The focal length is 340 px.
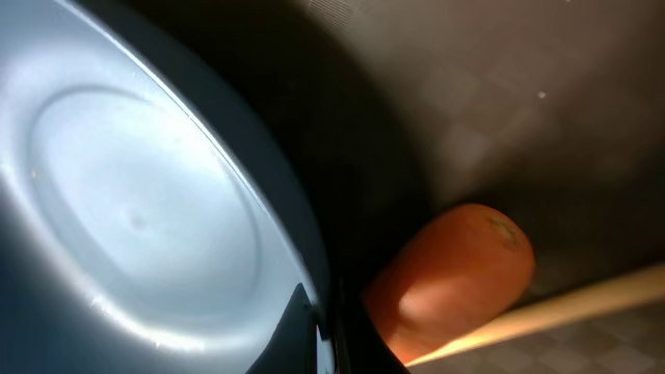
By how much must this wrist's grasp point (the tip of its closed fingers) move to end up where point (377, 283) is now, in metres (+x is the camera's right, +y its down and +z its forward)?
(0.015, -0.004, 0.011)

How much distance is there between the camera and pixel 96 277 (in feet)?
0.561

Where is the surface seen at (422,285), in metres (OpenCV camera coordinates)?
(0.026, 0.028, 0.094)

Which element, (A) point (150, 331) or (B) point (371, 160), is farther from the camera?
(A) point (150, 331)

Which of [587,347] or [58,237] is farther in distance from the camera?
[58,237]

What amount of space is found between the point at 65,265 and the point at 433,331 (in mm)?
181

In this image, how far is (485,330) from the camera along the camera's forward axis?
0.117m

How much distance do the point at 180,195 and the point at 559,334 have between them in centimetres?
14.2

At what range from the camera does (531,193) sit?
0.308 ft

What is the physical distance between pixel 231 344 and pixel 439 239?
0.115 meters

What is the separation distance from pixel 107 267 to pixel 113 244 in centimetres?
1.8

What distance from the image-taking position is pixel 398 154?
0.100 m

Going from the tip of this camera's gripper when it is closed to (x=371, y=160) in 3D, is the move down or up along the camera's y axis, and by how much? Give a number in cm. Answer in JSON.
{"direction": "up", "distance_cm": 4.2}

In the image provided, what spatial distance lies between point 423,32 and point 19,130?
0.536 feet

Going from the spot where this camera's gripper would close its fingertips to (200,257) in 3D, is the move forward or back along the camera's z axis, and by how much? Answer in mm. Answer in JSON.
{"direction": "forward", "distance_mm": 47}

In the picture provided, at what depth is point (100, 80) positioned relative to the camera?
11.4 cm

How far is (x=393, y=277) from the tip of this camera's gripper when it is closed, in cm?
2.2

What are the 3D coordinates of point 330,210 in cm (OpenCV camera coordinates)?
(0.1, 0.9, 11.5)

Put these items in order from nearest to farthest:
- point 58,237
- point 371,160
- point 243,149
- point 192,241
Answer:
point 243,149 → point 371,160 → point 192,241 → point 58,237

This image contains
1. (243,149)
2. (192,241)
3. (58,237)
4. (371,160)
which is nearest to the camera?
(243,149)

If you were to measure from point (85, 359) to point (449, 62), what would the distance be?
0.210 metres

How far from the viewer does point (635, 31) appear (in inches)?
2.84

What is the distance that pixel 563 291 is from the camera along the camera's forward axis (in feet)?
0.339

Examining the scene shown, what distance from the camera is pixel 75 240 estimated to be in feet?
0.540

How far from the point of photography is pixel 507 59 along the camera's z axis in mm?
81

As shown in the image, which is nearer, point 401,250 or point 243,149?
point 243,149

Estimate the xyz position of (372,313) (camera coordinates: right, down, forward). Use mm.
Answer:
(13, 39, 102)
